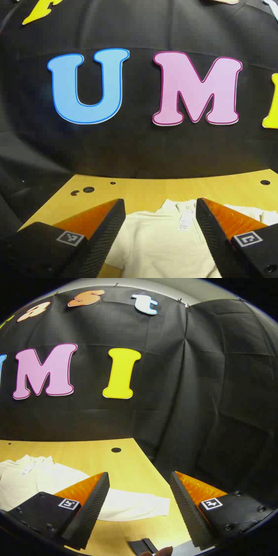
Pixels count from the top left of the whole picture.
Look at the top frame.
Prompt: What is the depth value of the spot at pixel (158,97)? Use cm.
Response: 55.7 centimetres.

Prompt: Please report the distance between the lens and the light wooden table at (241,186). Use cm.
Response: 58.7 centimetres.

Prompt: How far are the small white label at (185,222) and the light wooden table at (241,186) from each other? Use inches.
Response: 13.8 inches.

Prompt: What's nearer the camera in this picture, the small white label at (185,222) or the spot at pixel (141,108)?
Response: The small white label at (185,222).

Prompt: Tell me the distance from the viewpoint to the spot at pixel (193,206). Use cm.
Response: 51.7 centimetres.

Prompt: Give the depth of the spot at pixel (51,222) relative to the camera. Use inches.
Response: 17.4 inches.

